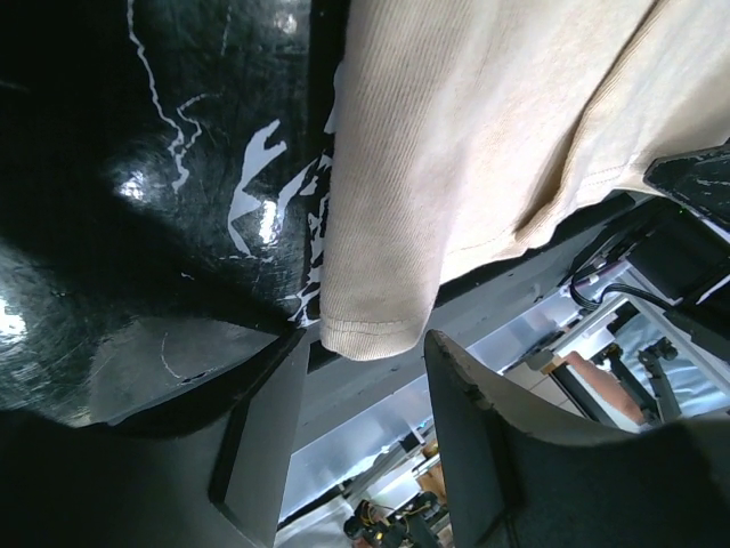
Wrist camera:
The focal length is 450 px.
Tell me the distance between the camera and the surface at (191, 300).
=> 10.1 cm.
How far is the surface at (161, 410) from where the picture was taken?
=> 7.6 cm.
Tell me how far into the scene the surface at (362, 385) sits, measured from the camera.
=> 25.1 cm.
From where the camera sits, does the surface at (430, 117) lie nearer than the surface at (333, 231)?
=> Yes.
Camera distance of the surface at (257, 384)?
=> 9.3 cm.
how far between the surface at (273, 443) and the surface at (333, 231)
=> 5.3 cm.
